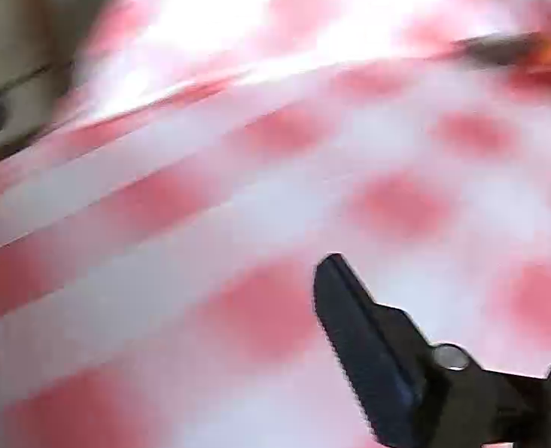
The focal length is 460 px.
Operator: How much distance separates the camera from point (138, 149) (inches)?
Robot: 13.7 in
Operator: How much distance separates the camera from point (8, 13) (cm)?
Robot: 215.2 cm
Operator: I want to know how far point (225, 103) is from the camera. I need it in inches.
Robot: 15.4 in
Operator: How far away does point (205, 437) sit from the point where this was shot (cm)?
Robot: 19.8 cm
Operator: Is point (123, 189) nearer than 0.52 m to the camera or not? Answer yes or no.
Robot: Yes
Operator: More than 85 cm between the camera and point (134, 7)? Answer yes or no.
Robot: No
